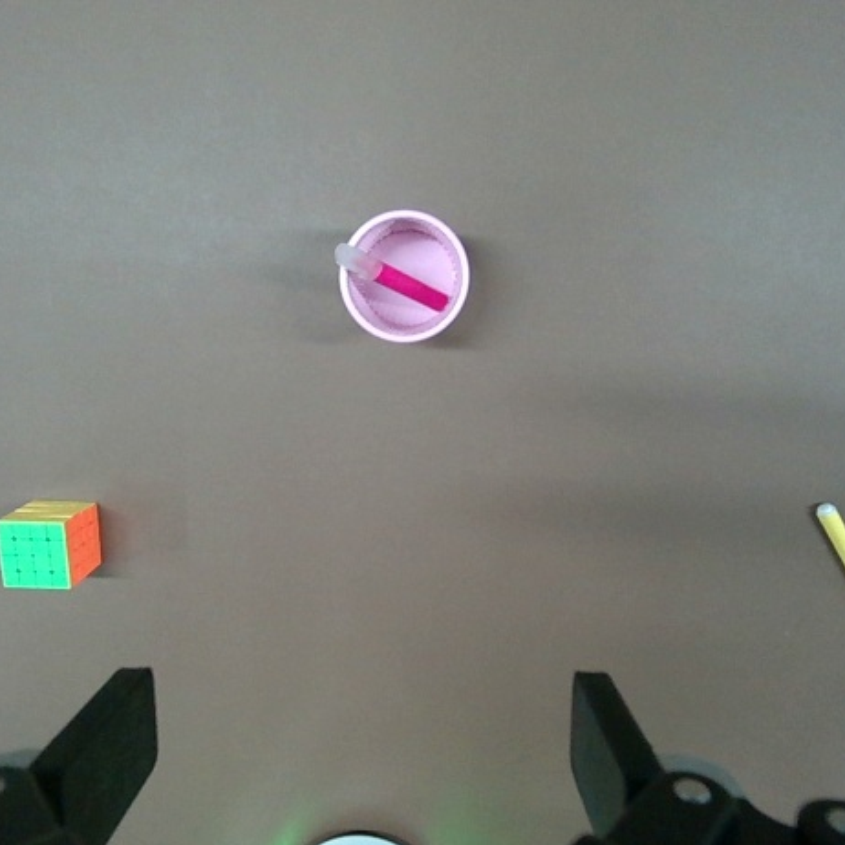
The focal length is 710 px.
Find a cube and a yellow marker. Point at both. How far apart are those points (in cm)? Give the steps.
Cube: at (46, 540), depth ~ 58.1 cm
Yellow marker: at (827, 513), depth ~ 60.8 cm
Gap in the image plane ~ 66.0 cm
Depth gap = 60.8 - 58.1 = 2.7 cm
Total distance = sqrt(gap in the image plane**2 + depth gap**2) = sqrt(66.0**2 + 2.7**2) = 66.1 cm
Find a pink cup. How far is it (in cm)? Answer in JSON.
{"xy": [412, 242], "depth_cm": 56.7}
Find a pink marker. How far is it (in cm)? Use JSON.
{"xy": [355, 260], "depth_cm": 47.7}
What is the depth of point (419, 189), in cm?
56.8
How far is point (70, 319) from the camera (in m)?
0.60
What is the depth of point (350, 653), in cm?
65.9
